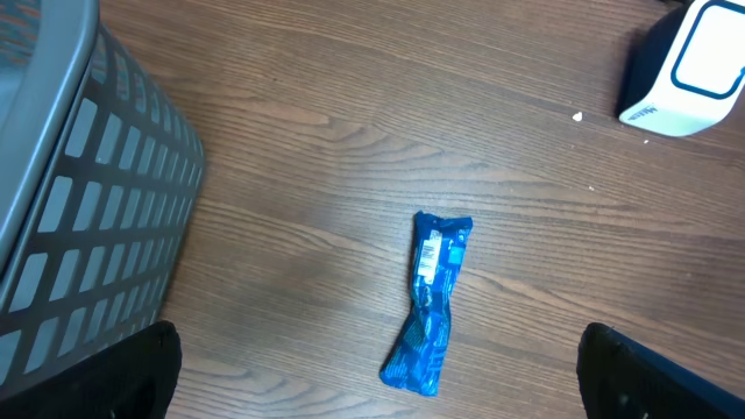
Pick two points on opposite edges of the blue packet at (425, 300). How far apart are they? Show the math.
Actual size: about 17.8 cm
Endpoints: (407, 388), (443, 219)
Apparent size = sqrt((443 - 407)^2 + (388 - 219)^2) = 173 px
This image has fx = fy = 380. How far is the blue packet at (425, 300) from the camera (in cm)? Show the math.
Distance from the camera = focal length * actual size / apparent size = 380 * 17.8 / 173 = 39.1 cm
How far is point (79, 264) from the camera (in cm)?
20.1
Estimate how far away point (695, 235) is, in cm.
44.4
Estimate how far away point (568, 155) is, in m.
0.436
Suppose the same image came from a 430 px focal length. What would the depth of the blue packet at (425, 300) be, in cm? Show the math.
Distance from the camera = focal length * actual size / apparent size = 430 * 17.8 / 173 = 44.2 cm
